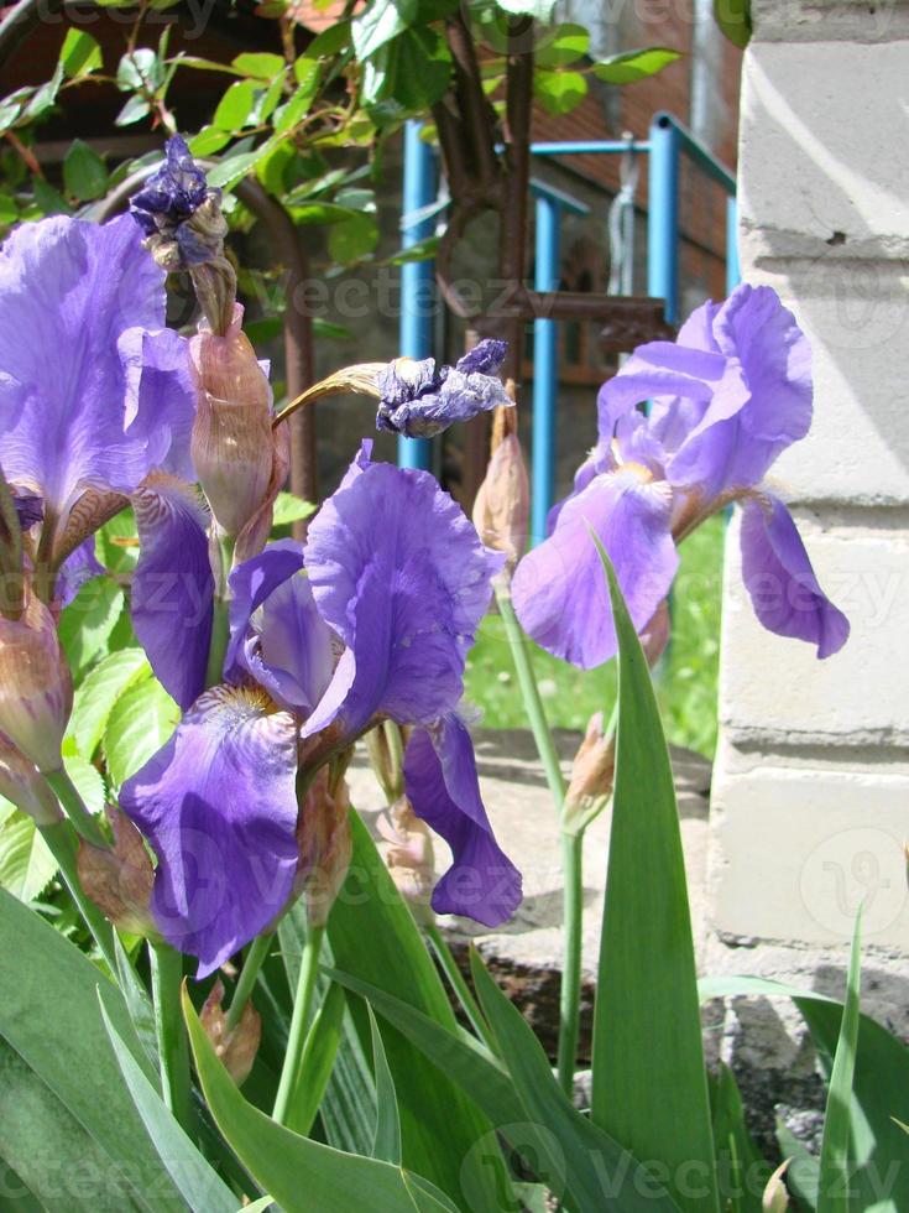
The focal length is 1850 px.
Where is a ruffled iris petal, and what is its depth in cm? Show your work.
Position in the image: (219, 823)
Edge pixels: (202, 977), (231, 690)
Size in pixels = √((231 - 202)² + (977 - 690)²) = 288 px
True size ≈ 7.0 cm
Depth = focal length × true size / size in pixels = 1850 × 7.0 / 288 = 45.0 cm
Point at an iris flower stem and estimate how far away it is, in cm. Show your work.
Position in the image: (567, 843)
Edge pixels: (500, 579), (570, 1092)
Size in pixels = √((570 - 500)² + (1092 - 579)²) = 518 px
True size ≈ 16.2 cm
Depth = focal length × true size / size in pixels = 1850 × 16.2 / 518 = 57.9 cm
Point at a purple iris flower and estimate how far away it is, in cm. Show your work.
Position in the image: (317, 704)
Edge pixels: (202, 975), (443, 493)
Size in pixels = √((443 - 202)² + (975 - 493)²) = 539 px
True size ≈ 13.5 cm
Depth = focal length × true size / size in pixels = 1850 × 13.5 / 539 = 46.3 cm
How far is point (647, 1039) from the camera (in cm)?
53.0
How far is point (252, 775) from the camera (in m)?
0.453
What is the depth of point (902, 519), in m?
0.678
